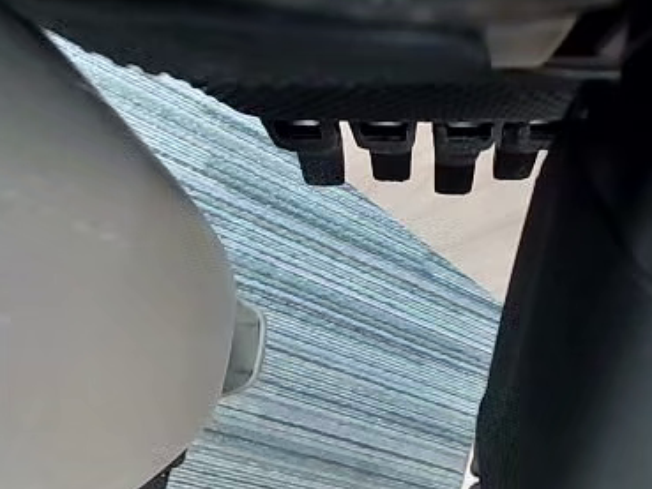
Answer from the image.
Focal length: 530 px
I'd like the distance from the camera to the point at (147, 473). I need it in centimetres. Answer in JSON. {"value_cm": 11.1}
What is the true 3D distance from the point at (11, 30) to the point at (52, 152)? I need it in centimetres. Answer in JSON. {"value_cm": 1.4}
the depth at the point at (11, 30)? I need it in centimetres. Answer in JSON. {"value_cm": 6.9}
